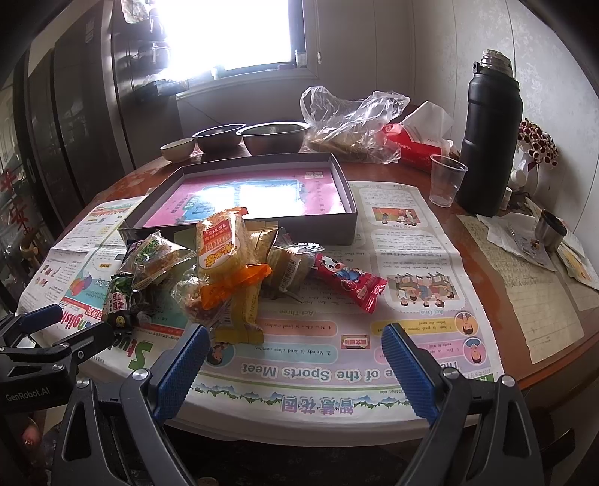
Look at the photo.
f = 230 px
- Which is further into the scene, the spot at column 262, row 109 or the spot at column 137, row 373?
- the spot at column 262, row 109
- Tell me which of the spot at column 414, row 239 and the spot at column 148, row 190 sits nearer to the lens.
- the spot at column 414, row 239
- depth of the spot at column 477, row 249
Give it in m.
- 0.237 metres
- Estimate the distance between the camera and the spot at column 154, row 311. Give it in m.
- 0.189 metres
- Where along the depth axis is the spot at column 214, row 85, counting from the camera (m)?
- 1.058 metres
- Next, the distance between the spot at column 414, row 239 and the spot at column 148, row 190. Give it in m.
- 0.522 metres
